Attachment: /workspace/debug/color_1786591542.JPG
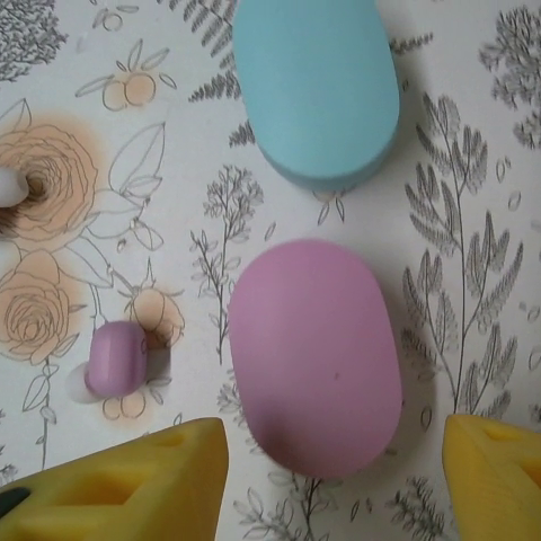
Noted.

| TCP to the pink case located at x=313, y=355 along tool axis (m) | 0.019 |
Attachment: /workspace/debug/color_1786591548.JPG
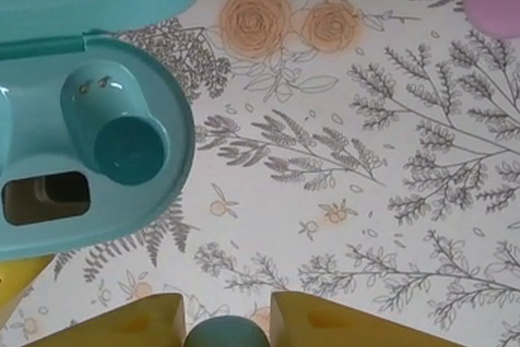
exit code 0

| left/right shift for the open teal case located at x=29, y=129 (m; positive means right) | -0.037 |
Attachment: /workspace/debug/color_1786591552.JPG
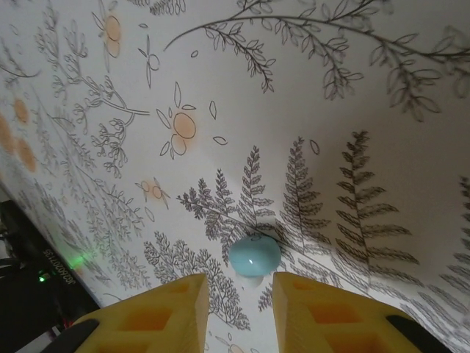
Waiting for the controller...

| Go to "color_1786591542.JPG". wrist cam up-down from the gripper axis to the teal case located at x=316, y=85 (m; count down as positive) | -0.067 |
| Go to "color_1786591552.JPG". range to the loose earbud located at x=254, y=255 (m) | 0.107 |
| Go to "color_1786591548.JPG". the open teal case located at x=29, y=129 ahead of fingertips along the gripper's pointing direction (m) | 0.028 |
